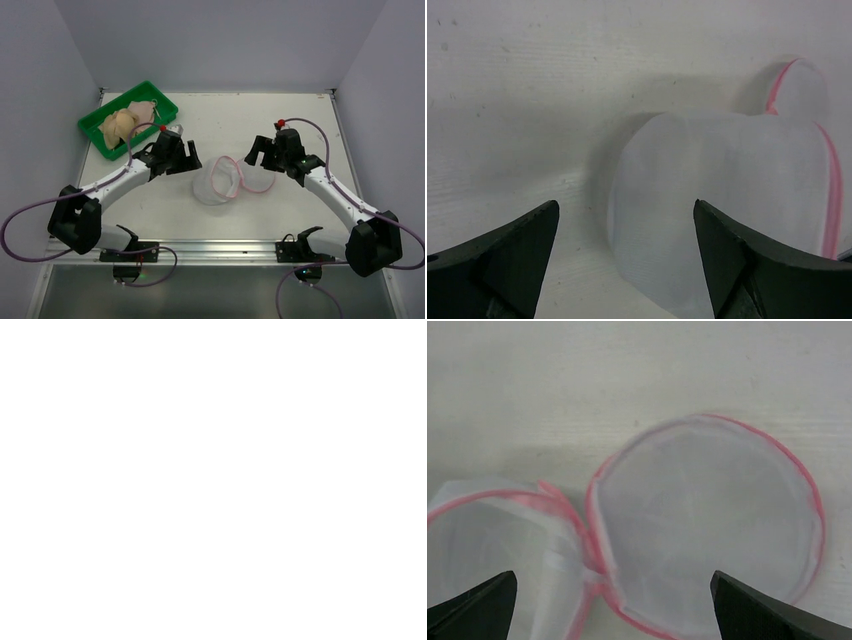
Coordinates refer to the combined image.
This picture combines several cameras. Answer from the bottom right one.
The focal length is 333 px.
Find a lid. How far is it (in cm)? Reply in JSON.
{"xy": [708, 524], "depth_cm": 24.8}
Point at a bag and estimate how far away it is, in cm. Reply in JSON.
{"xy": [482, 565], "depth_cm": 35.5}
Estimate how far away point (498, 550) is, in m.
0.347
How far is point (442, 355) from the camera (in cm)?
35.0
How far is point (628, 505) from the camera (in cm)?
27.6
